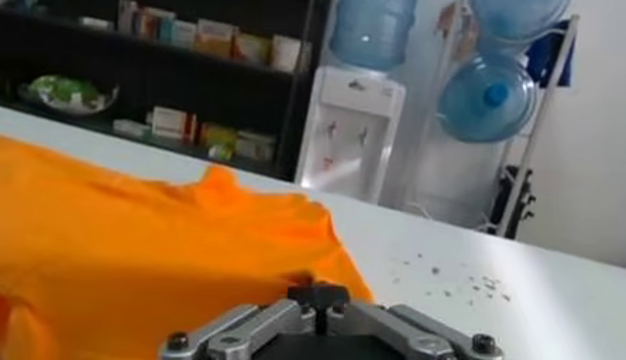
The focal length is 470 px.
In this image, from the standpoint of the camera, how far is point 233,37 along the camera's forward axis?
1784 mm

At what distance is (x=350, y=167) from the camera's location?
1.604 meters

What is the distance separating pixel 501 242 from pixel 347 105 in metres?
0.962

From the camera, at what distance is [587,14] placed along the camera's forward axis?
165.7 cm

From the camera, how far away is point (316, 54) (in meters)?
1.767

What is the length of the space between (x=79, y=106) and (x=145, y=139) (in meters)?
0.293

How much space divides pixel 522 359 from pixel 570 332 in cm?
8.8

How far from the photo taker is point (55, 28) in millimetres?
1959

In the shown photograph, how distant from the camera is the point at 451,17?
4.824 ft

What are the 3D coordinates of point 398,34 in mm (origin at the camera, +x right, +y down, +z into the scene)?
(274, -468, 1520)

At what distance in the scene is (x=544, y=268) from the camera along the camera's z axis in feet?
1.816

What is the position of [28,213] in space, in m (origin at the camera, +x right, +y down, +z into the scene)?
(-0.264, 0.031, 0.420)

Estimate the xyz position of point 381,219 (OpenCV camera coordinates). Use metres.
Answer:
(0.085, 0.050, 0.591)

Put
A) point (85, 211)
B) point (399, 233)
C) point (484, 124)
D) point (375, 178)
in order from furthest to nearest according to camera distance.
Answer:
point (375, 178) → point (484, 124) → point (399, 233) → point (85, 211)

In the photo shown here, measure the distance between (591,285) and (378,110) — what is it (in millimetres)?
1028

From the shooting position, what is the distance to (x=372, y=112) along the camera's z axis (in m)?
1.501

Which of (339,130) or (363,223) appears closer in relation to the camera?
(363,223)

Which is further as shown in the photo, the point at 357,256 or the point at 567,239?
the point at 567,239

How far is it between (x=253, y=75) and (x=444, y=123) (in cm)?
78.3

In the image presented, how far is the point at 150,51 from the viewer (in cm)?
192.2

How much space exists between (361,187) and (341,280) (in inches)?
47.20

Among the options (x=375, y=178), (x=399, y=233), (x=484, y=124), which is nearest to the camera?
(x=399, y=233)
